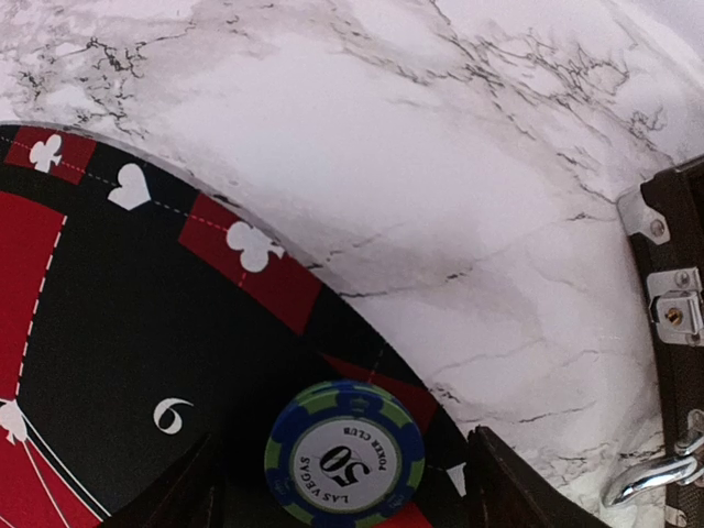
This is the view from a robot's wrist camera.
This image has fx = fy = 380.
How far away from the viewer does the point at x=600, y=262 sit in centimetres? Digits only.
11.1
how far is the point at x=297, y=299 from the point at x=184, y=102 in real life
Measure in centimetres. Digits only.
7.2
Measure how far the point at x=475, y=330 and the point at x=142, y=190 are from each other. Measure in centimetres. Digits only.
10.7
I want to know how far the point at x=297, y=299 is from the camera. Measure in centimetres. Digits only.
10.0
